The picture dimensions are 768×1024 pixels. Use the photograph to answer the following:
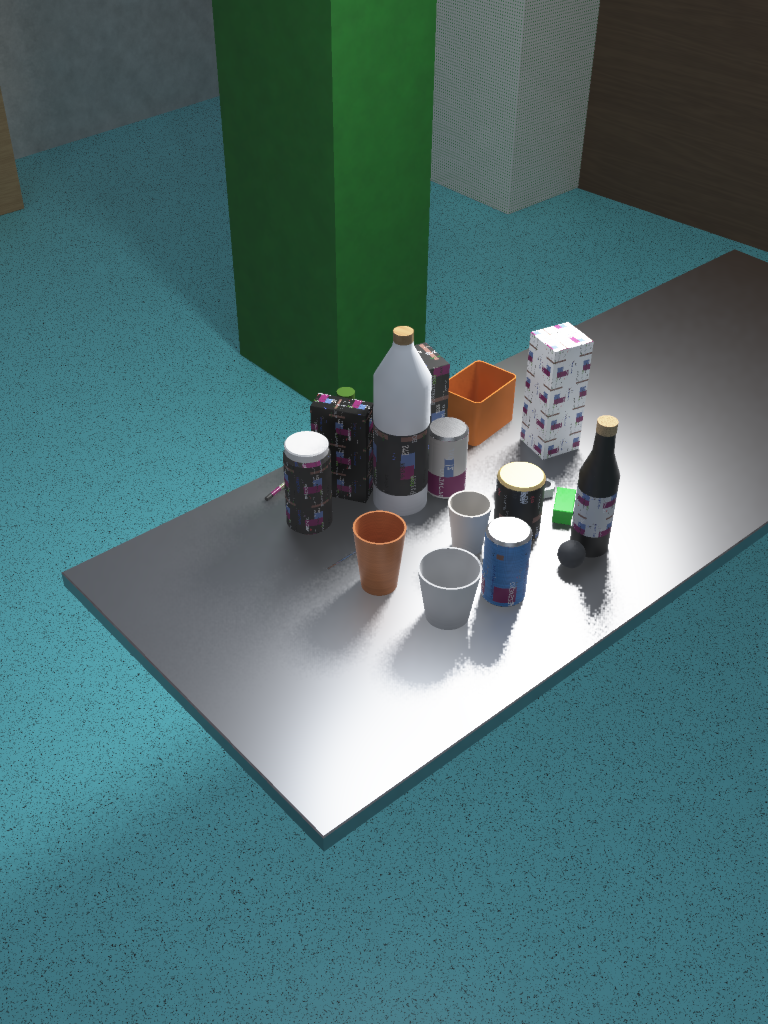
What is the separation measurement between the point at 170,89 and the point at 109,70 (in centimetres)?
35.9

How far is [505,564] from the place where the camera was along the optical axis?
1609 millimetres

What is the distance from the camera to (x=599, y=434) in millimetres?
1636

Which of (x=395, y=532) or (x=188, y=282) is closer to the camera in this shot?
(x=395, y=532)

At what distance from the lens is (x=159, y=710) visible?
2474mm

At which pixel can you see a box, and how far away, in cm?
(555,389), 187.0 cm

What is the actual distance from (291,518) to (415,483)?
0.202 m

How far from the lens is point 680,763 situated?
93.36 inches

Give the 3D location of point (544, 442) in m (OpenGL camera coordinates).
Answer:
(0.271, 0.117, -1.931)

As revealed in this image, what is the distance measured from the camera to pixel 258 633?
161.8 centimetres

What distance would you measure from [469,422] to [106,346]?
80.91 inches

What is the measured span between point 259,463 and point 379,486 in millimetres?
1424

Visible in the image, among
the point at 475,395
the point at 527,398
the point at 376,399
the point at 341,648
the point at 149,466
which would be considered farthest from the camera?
the point at 149,466

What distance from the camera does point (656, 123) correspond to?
4350 millimetres

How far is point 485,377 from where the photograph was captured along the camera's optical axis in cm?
205.0

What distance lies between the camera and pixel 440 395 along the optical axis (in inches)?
72.87

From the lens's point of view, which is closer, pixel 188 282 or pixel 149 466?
pixel 149 466

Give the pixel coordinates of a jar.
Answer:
[307,482]

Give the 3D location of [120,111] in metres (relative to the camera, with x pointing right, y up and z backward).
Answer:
(-1.203, 1.828, -5.216)
